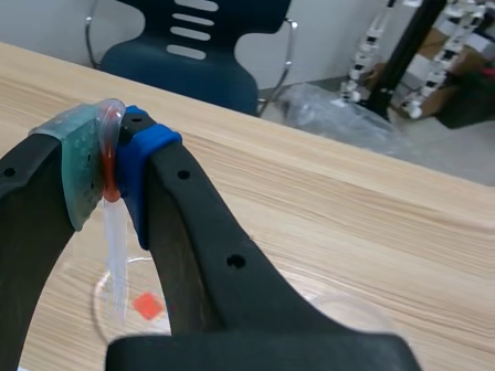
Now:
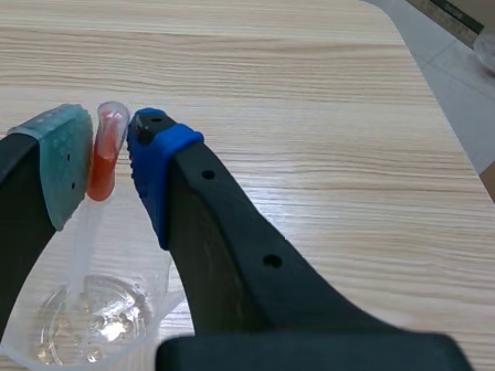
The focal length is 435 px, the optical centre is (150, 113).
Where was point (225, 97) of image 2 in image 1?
[388, 248]
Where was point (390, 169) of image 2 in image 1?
out of view
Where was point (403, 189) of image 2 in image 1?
out of view
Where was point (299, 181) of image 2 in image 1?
[449, 334]
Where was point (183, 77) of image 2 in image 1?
[355, 222]
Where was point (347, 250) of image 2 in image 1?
out of view
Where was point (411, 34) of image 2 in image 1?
out of view
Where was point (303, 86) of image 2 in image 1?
[451, 256]
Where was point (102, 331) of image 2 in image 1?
out of view
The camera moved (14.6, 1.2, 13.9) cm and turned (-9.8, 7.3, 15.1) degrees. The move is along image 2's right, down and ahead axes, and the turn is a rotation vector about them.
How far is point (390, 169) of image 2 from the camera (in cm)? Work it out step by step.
Match in image 1: out of view, so can't triangulate
Depth ~ 30.0 cm
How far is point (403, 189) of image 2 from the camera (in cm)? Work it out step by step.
Match in image 1: out of view, so can't triangulate
Depth ~ 29.0 cm
